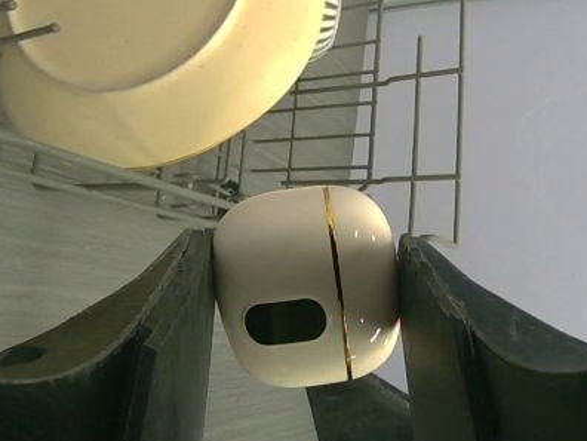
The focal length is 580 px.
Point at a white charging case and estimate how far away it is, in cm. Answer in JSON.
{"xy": [306, 256], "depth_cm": 13.2}
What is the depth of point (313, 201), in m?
0.139
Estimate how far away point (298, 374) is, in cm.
14.2
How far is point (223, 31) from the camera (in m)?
0.271
